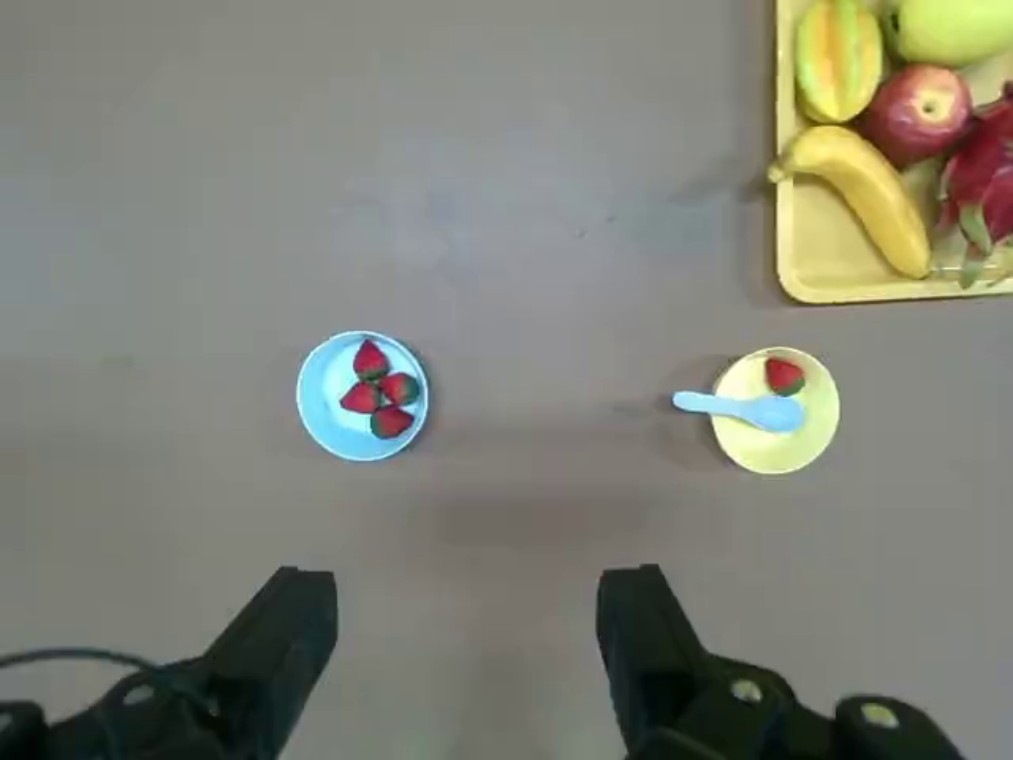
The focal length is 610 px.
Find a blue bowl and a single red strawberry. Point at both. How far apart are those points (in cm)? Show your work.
Blue bowl: at (323, 391), depth ≈ 58.5 cm
Single red strawberry: at (784, 374), depth ≈ 57.8 cm
Gap across the image ≈ 43.8 cm
Depth gap = 58.5 − 57.8 = 0.7 cm
Distance = √(gap across the image² + depth gap²) = √(43.8² + 0.7²) = 43.8 cm
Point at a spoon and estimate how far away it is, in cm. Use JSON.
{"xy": [766, 415], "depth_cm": 58.1}
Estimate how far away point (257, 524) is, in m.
0.624
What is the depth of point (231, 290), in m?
0.590
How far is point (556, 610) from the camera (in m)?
0.640
